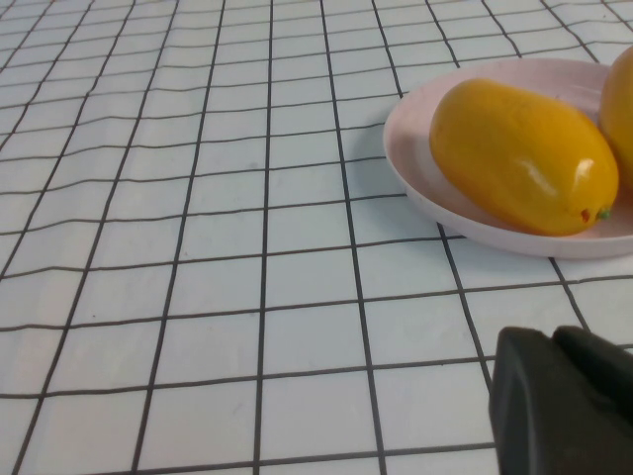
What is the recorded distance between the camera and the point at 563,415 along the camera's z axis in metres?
0.080

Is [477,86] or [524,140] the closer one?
[524,140]

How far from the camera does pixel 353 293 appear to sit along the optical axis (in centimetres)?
29.6

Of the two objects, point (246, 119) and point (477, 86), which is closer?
point (477, 86)

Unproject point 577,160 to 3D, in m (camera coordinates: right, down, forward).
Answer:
(0.120, -0.039, 0.273)

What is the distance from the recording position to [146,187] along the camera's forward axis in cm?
38.5

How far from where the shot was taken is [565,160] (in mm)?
274

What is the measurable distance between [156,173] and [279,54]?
0.177m

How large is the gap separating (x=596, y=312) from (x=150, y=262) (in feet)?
0.742

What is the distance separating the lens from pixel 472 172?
0.309 metres

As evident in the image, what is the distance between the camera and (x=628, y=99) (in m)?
0.300

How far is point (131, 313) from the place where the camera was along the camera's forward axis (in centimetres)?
30.4

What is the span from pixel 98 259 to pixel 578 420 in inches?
11.90

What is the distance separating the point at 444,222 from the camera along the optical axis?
0.311 metres

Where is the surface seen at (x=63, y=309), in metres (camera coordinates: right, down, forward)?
(-0.129, 0.033, 0.312)

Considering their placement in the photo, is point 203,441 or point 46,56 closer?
point 203,441

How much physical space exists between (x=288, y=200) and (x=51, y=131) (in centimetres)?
21.6
